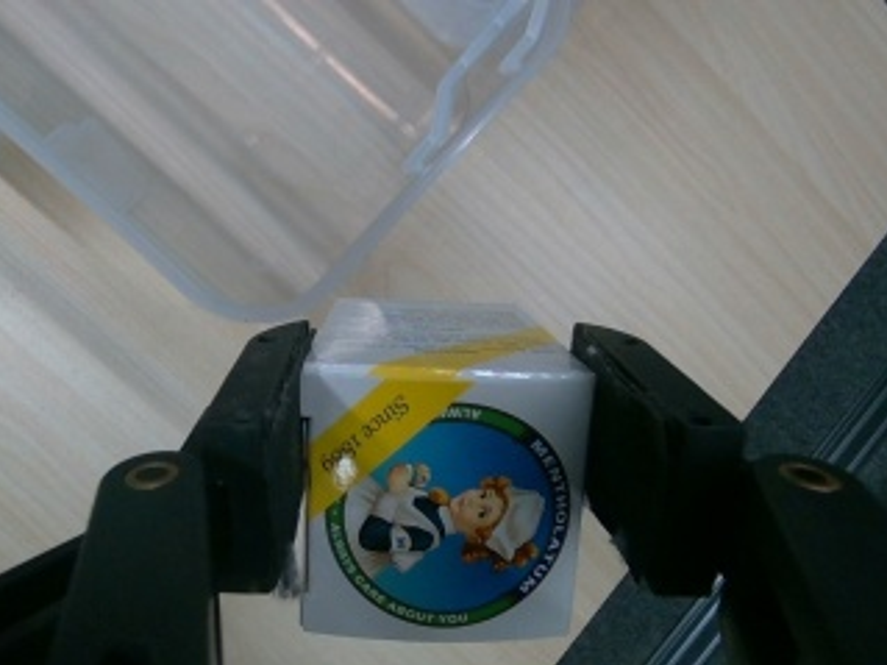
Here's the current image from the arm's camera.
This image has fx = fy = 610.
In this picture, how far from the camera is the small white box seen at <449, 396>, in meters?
The small white box seen at <449, 396> sits 0.082 m from the camera.
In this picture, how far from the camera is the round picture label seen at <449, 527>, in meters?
The round picture label seen at <449, 527> sits 0.085 m from the camera.
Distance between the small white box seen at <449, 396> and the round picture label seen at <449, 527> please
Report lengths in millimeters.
The real-world distance between the small white box seen at <449, 396> and the round picture label seen at <449, 527> is approximately 19 mm.
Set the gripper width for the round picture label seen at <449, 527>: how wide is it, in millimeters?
The round picture label seen at <449, 527> measures 34 mm across.
